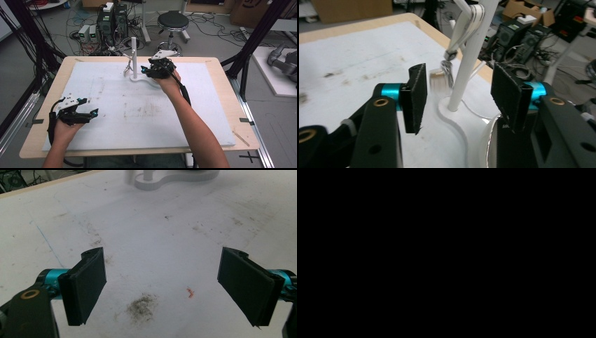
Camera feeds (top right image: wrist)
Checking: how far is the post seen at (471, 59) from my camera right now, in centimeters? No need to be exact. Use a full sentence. The post seen at (471, 59) has a depth from the camera of 21cm.
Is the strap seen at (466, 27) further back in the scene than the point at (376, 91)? Yes.
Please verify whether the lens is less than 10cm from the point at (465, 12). No.
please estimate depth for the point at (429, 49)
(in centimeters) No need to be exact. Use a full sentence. The point at (429, 49) lies at roughly 44cm from the camera.
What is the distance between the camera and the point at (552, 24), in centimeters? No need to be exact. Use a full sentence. The distance from the camera to the point at (552, 24) is 236cm.
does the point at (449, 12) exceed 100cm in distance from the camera Yes.
